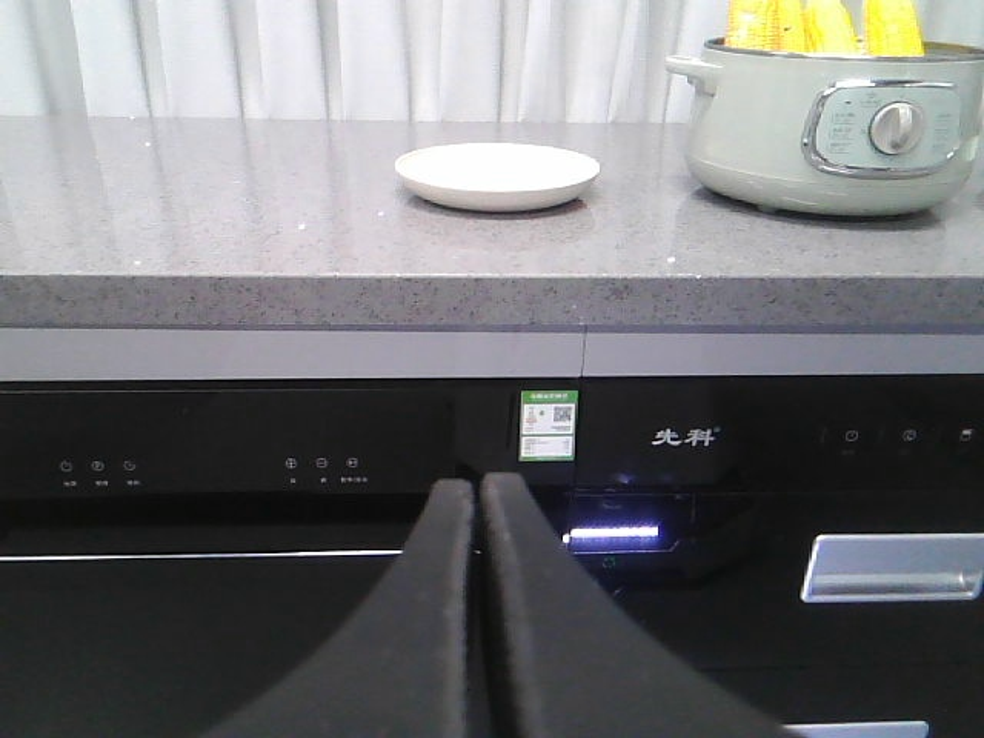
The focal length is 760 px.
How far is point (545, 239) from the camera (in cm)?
61.1
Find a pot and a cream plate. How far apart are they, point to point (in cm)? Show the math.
Pot: at (794, 131), depth ≈ 61.8 cm
Cream plate: at (545, 169), depth ≈ 78.3 cm
Gap in the image plane ≈ 18.5 cm
Depth gap = 78.3 − 61.8 = 16.5 cm
Straight-line distance = √(gap in the image plane² + depth gap²) = √(18.5² + 16.5²) = 24.8 cm
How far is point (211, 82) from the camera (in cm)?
109.3
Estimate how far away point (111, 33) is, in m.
1.063
